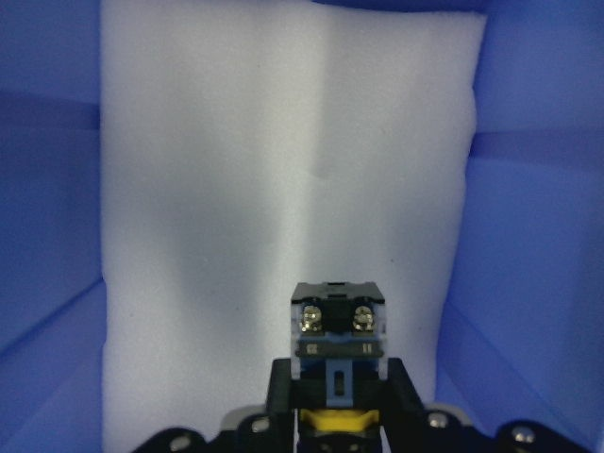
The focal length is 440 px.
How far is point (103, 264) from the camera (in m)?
0.231
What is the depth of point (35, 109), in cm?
16.8
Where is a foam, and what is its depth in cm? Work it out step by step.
Position in the image: (286, 139)
Endpoints: (103, 226), (458, 226)
Size in the image = 458 - 103 = 355 px
True size ≈ 18.6 cm
Depth = focal length × true size / size in the image = 440 × 18.6 / 355 = 23.1 cm
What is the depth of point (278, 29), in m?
0.212
